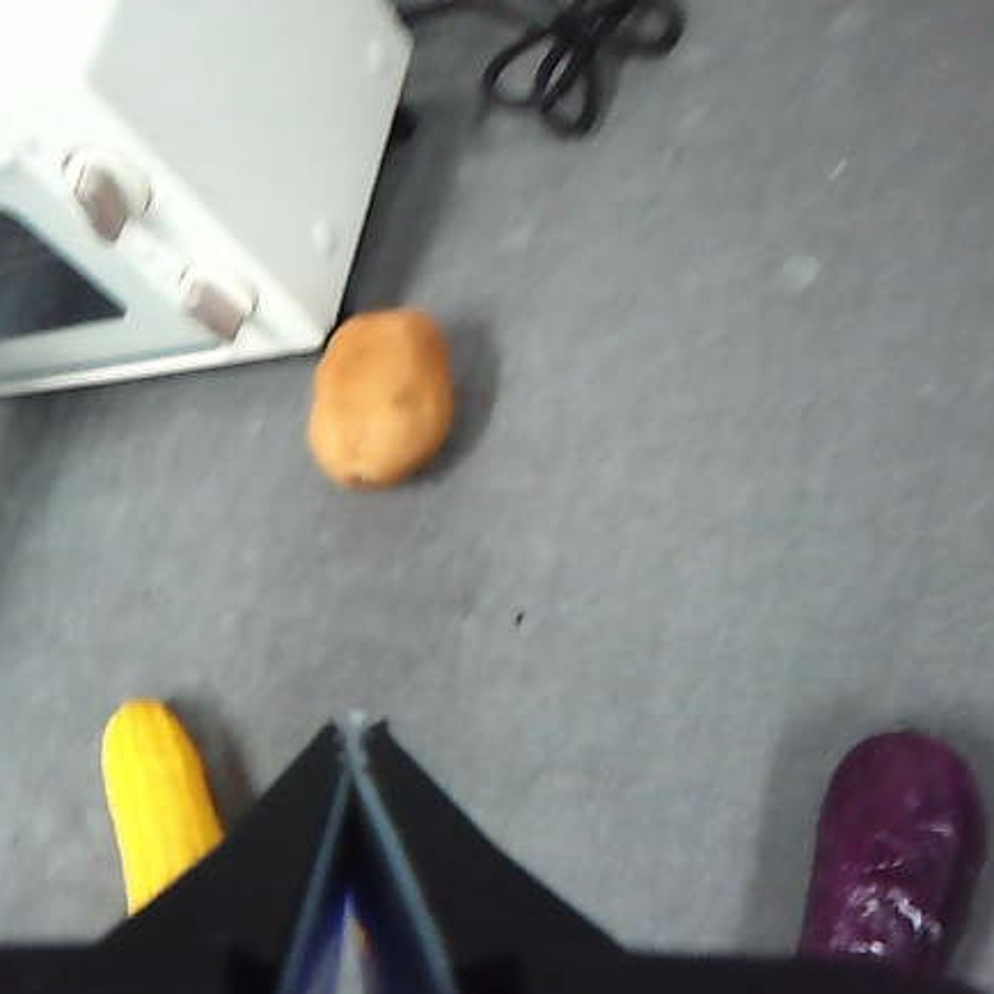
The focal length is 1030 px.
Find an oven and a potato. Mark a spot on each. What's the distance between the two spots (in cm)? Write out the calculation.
Oven: pixel (49, 172), depth ~ 43.4 cm
Potato: pixel (383, 397), depth ~ 44.1 cm
Difference in the image plane ~ 16.8 cm
Depth difference = 44.1 - 43.4 = 0.7 cm
Distance = sqrt(difference in the image plane**2 + depth difference**2) = sqrt(16.8**2 + 0.7**2) = 16.8 cm
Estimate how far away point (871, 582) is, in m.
0.35
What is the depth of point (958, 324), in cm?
37.8
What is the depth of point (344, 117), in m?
0.52
